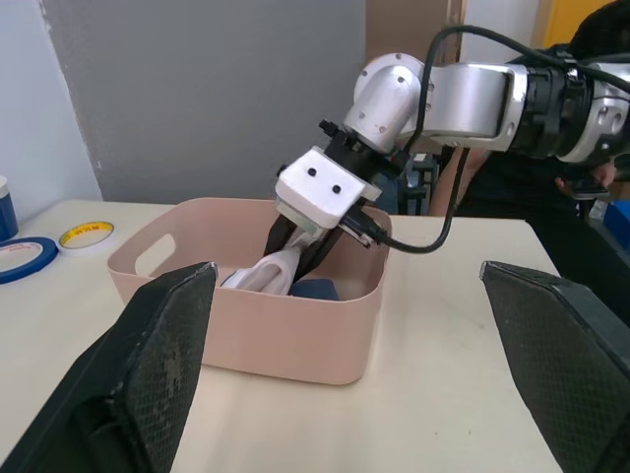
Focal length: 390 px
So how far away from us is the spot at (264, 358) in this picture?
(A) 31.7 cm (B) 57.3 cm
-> A
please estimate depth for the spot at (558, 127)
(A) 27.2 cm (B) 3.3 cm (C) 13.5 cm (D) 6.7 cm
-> A
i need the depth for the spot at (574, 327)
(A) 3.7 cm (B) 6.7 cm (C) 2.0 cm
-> B
